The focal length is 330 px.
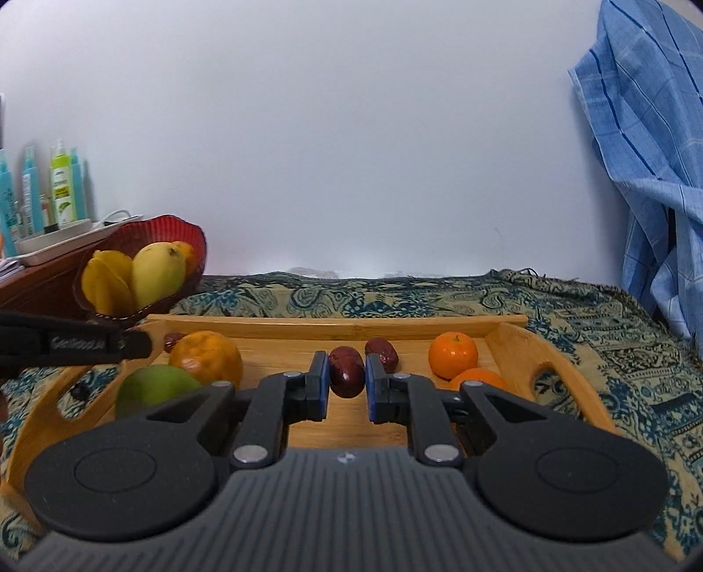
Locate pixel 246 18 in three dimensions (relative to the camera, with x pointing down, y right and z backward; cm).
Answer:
(-49.2, -19.1, -44.6)

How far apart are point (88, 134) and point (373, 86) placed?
67.9 centimetres

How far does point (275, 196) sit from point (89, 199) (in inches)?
20.30

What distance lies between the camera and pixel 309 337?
0.290m

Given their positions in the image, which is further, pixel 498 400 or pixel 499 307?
pixel 499 307

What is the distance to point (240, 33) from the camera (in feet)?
1.504

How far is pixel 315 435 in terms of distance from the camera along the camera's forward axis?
0.183m

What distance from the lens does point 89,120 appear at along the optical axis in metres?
0.535

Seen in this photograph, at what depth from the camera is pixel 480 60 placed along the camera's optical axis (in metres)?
0.436

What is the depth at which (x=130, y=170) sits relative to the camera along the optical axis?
0.572 metres

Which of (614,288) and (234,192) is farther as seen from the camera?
(234,192)

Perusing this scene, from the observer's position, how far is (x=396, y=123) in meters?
0.497

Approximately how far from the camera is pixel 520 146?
47.9 cm

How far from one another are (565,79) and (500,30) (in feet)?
0.490

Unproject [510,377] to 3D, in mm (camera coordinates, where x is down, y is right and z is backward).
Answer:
(71, 119, -213)

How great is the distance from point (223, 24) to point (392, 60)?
0.337m
